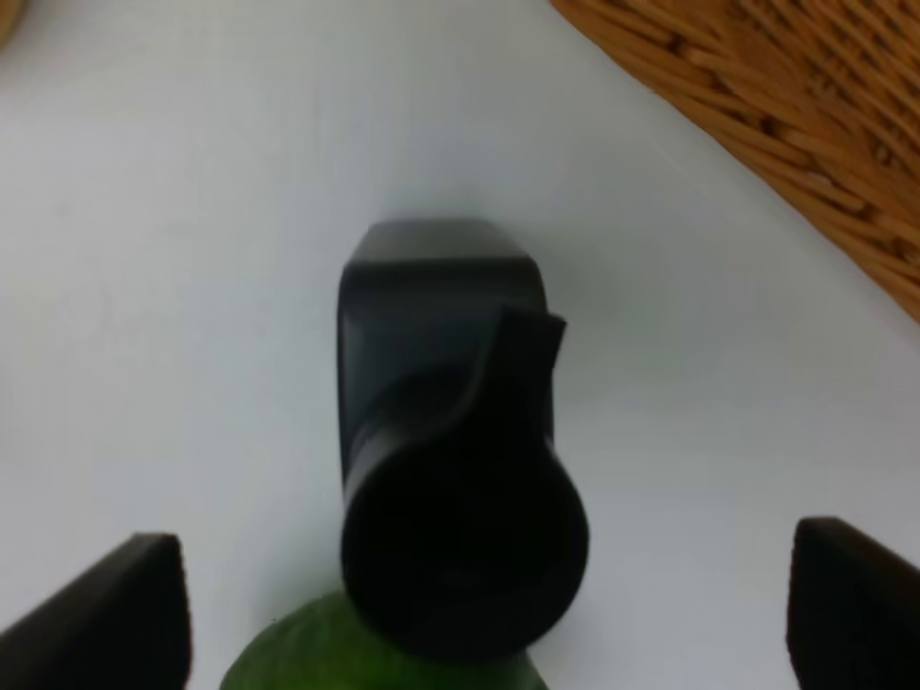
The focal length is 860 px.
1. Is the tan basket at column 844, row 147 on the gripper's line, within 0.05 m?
No.
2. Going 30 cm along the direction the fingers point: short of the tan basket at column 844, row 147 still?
No.
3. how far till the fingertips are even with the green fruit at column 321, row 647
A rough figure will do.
~3 in.
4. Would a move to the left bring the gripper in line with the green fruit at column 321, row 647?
Yes.
